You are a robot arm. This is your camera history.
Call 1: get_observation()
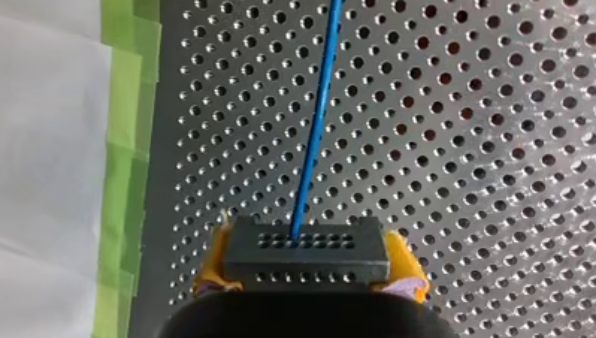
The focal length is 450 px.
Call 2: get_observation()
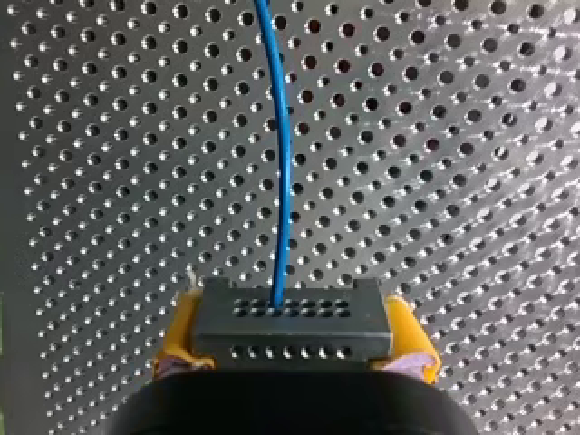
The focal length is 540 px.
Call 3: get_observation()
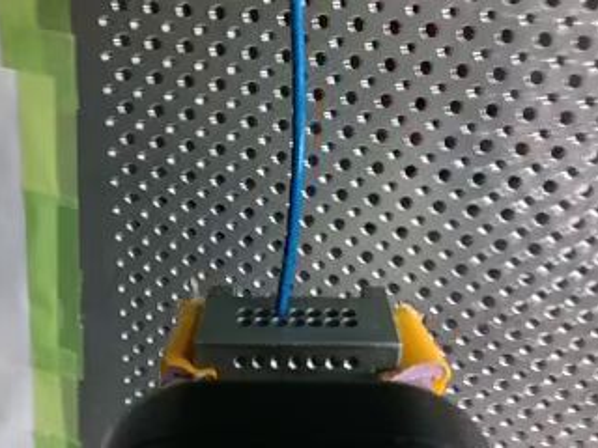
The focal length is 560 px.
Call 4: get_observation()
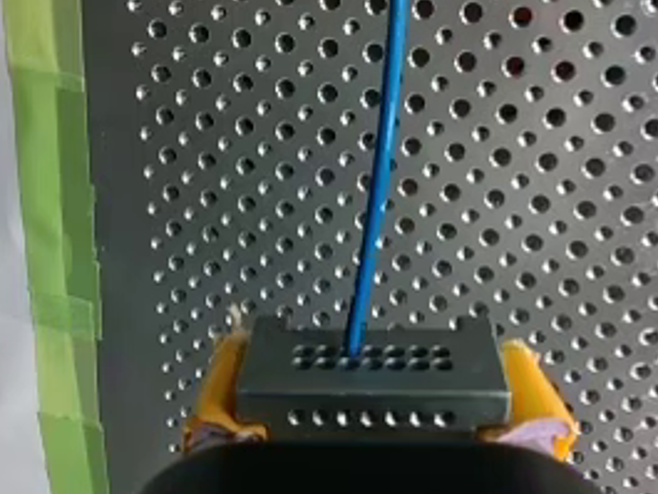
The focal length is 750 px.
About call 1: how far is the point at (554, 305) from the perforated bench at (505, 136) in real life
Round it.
Straight line: 5 inches.

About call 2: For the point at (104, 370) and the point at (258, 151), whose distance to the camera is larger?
Looks like the point at (104, 370).

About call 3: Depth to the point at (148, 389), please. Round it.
Roughly 17 inches from the viewpoint.

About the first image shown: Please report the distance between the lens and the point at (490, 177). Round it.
It's 13 inches away.

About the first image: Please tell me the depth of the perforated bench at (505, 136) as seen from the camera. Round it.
It's about 12 inches away.

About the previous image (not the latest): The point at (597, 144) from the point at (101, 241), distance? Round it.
Roughly 13 inches in a straight line.

